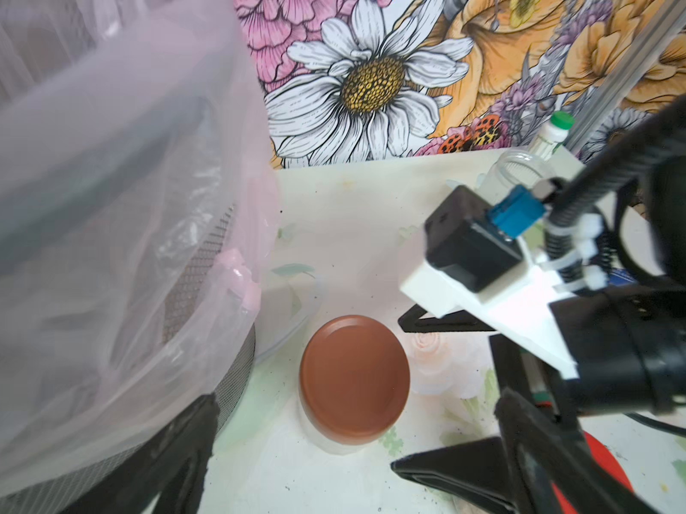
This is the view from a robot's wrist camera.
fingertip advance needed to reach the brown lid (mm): 83
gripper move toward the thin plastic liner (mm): left by 49; up by 79; back by 2
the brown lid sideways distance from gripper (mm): left by 5
